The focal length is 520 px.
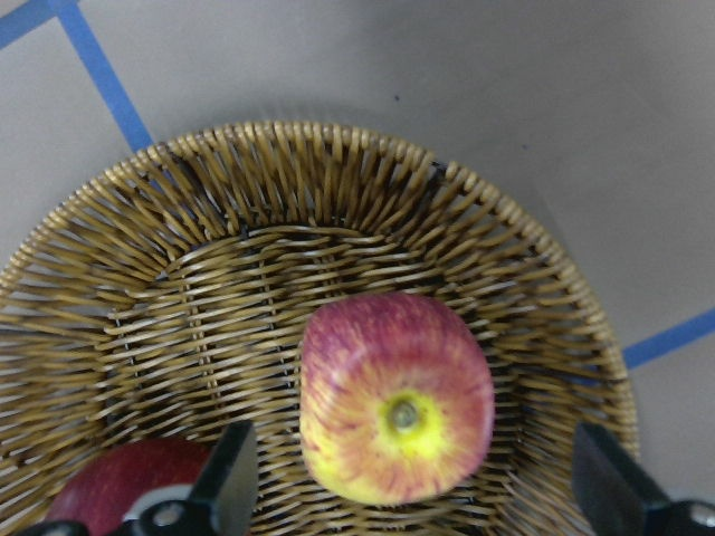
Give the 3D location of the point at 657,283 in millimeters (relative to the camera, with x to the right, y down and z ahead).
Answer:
(123, 7, 221)

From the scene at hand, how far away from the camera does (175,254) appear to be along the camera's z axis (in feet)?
0.69

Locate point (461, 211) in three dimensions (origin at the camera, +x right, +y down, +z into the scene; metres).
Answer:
(0.033, -0.020, 0.184)

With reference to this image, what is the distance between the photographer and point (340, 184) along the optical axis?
0.627ft

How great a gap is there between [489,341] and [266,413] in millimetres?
99

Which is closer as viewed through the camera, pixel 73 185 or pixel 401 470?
pixel 401 470

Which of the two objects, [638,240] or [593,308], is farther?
[638,240]

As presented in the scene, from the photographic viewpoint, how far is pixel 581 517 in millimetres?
204

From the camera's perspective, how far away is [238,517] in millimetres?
118

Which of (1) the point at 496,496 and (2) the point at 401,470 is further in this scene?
(1) the point at 496,496

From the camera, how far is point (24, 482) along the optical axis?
20.5cm

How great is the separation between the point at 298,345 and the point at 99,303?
0.266ft

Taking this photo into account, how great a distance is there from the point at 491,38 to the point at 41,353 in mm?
215

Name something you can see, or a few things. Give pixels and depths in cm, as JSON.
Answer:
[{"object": "pale pinkish-red apple", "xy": [397, 395], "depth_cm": 15.4}, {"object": "tan wicker basket", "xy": [223, 246], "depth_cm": 21.1}]

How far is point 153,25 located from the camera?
20.4cm

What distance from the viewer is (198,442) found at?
0.22 m

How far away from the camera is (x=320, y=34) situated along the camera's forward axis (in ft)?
0.67

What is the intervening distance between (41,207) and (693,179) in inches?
10.63
